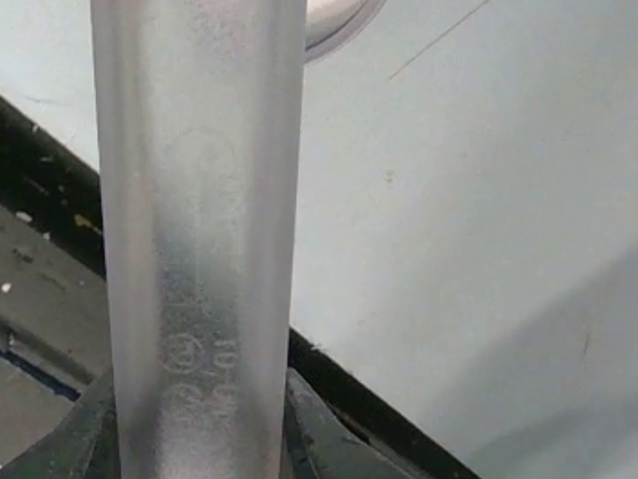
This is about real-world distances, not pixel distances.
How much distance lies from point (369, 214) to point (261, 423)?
0.19 m

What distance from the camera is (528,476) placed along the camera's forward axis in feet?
1.25

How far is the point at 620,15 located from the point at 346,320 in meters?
0.14

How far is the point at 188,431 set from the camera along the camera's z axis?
0.11m

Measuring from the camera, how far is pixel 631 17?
266 millimetres

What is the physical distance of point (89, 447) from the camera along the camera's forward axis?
9.7cm

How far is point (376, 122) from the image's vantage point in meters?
0.28

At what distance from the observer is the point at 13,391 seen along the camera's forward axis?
318mm

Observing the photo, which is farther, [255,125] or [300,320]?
[300,320]

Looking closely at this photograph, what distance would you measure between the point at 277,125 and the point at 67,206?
21.4 cm

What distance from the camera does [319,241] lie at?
0.981 feet

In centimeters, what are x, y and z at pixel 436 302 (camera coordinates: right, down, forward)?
(4.5, 2.6, 32.0)

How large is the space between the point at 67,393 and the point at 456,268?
17.0 cm

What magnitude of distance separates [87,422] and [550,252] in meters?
0.24

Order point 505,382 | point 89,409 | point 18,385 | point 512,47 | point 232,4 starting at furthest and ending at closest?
1. point 505,382
2. point 18,385
3. point 512,47
4. point 89,409
5. point 232,4

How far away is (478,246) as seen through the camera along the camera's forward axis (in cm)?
30.8

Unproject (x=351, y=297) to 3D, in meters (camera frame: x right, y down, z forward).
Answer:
(0.012, 0.023, 0.315)

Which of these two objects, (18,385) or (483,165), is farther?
(18,385)

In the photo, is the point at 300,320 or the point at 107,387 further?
the point at 300,320

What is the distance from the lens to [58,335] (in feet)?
1.01

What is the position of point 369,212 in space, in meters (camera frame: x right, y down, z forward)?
(0.017, -0.010, 0.295)

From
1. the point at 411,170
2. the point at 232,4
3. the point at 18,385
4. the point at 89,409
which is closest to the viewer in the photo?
the point at 232,4

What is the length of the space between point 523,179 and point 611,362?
103 millimetres
